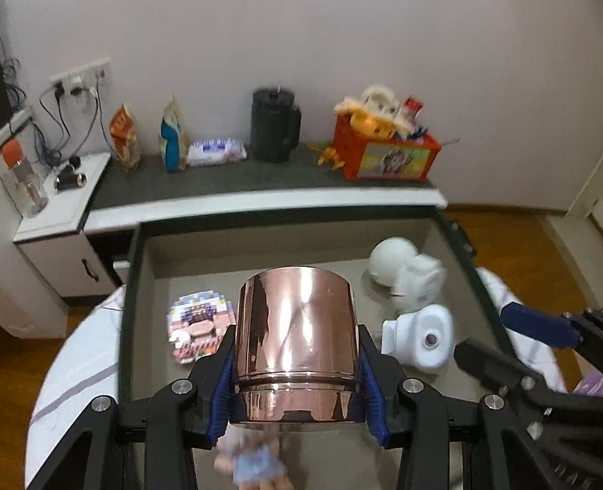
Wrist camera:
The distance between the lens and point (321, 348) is 8cm.
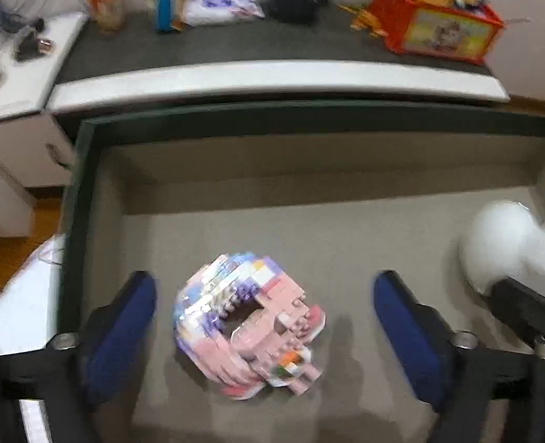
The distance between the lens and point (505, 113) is 13cm.
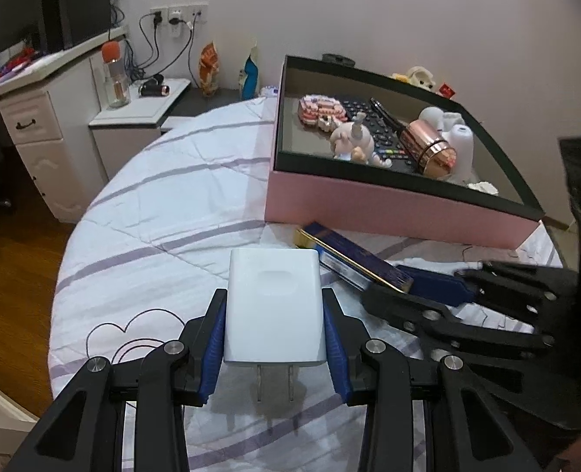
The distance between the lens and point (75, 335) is 11cm.
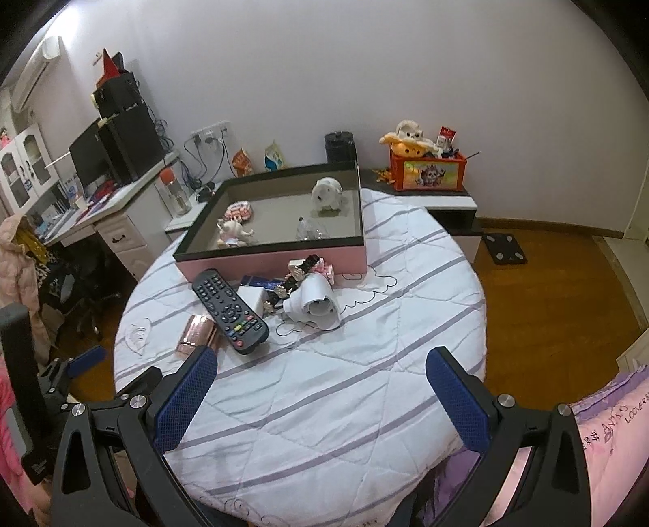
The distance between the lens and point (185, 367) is 8cm.
